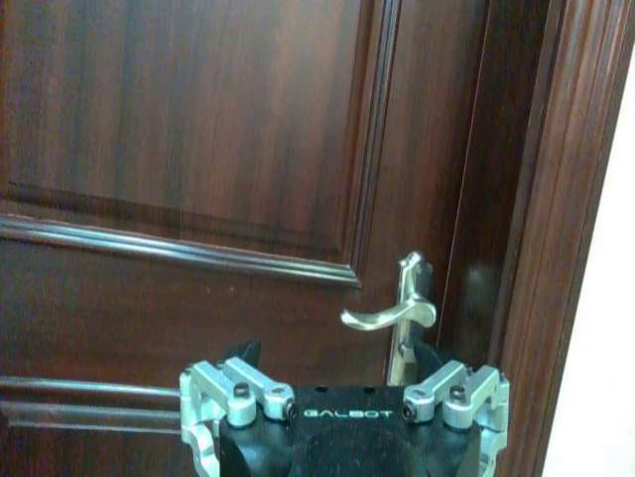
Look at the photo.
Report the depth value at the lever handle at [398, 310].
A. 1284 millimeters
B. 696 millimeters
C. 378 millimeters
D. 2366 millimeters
C
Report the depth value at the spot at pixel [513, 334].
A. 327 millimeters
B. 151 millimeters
A
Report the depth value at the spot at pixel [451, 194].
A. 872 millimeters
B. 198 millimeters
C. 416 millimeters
C
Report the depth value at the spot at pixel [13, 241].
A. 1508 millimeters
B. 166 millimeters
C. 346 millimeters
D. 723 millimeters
C
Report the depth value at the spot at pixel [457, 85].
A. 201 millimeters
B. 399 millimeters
B
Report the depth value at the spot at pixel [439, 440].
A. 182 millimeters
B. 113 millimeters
B
